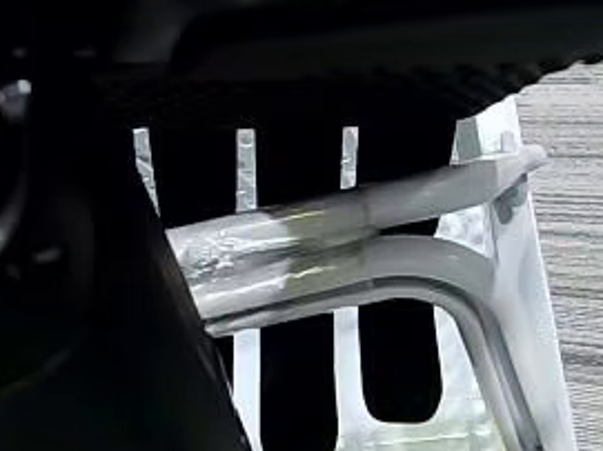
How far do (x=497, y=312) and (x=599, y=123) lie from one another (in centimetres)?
76.3

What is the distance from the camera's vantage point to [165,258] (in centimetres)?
7.4

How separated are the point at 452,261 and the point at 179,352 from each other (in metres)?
0.044

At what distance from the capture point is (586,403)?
2.011ft

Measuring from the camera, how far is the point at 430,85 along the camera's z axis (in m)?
0.079

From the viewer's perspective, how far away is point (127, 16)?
0.057 m

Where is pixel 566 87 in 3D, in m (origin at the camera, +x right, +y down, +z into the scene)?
(0.304, -0.154, 0.840)

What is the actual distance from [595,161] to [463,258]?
0.734 meters

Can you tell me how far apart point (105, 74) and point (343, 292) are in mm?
46

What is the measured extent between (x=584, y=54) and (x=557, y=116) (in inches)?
31.57

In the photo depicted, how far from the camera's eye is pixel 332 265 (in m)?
0.094

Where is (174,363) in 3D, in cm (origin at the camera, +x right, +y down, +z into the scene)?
(-1.4, 1.5, 7.2)

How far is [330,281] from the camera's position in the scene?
0.095 metres

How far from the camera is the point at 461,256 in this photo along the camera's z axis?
0.100 meters

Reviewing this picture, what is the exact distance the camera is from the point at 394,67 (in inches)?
2.73

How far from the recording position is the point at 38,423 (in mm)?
62

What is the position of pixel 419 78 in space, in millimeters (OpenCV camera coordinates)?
(12, -15, 75)
